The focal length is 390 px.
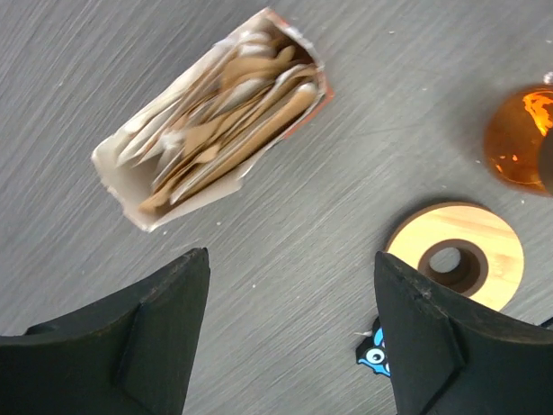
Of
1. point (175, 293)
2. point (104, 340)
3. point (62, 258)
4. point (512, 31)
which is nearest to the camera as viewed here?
point (104, 340)

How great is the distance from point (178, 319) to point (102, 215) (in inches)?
12.45

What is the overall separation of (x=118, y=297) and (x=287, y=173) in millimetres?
267

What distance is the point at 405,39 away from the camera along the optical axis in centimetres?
30.6

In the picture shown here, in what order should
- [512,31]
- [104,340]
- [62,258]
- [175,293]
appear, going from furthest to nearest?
[62,258]
[512,31]
[175,293]
[104,340]

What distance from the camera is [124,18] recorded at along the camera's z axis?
33.2 centimetres

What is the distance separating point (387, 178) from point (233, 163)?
16.6 cm

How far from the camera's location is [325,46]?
317 mm

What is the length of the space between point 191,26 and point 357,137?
0.549 feet

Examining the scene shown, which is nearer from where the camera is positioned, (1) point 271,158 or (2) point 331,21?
(2) point 331,21

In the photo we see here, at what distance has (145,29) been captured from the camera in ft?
1.090

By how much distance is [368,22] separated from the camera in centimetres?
30.7

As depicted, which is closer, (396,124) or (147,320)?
(147,320)

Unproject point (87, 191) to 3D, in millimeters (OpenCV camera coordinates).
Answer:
(-183, -16, 386)

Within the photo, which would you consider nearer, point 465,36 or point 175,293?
point 175,293

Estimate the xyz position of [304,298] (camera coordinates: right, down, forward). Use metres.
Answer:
(0.029, 0.092, 0.391)

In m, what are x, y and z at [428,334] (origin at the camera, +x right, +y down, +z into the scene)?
(0.034, 0.029, 0.085)

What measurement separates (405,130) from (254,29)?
179mm

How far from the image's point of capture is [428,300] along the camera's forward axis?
3.58 inches

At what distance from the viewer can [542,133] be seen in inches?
9.73

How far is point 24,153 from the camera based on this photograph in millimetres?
383

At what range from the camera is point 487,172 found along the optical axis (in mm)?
329

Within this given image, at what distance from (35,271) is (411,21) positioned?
1.444 feet
